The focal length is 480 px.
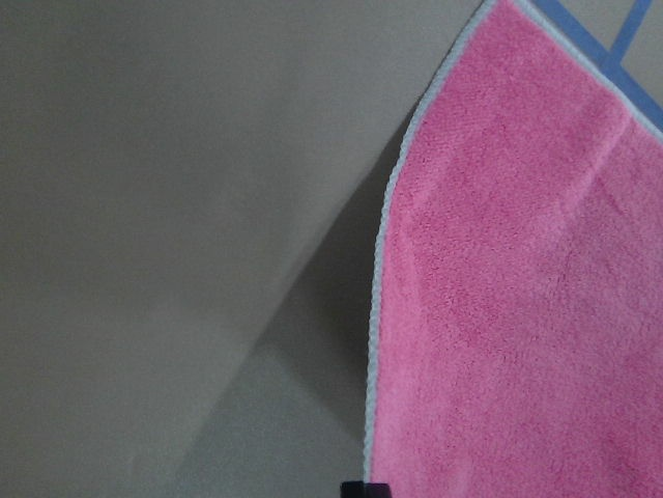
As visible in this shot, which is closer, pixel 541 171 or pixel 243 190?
pixel 243 190

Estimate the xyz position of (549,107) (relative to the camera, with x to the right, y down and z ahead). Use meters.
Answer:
(0.111, -0.073, 0.244)

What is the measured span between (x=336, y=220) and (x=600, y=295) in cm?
16.2

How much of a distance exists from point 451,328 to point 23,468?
196 mm

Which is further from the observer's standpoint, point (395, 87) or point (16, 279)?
point (395, 87)

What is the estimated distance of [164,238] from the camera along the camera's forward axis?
0.644 ft

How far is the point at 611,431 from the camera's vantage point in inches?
11.10

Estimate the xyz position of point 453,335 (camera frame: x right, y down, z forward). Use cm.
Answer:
(6.2, 4.3, 24.4)

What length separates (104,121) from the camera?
0.605ft

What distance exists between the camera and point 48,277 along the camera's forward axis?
185 millimetres

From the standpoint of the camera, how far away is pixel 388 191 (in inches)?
8.76

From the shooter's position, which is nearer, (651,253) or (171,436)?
(171,436)

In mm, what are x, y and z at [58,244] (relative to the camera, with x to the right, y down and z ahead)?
(-105, -3, 184)

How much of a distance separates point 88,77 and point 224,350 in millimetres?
121

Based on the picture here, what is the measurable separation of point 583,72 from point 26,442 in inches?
12.14

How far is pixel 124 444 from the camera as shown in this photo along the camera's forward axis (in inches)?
7.92

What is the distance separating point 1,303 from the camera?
0.593ft

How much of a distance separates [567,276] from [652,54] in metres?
0.132

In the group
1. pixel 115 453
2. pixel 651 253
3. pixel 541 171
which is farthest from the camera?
pixel 651 253

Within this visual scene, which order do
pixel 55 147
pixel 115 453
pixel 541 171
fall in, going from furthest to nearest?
pixel 541 171 > pixel 115 453 > pixel 55 147

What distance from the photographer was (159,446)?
0.206 metres

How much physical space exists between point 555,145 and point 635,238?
76 mm

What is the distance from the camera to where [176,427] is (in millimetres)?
207
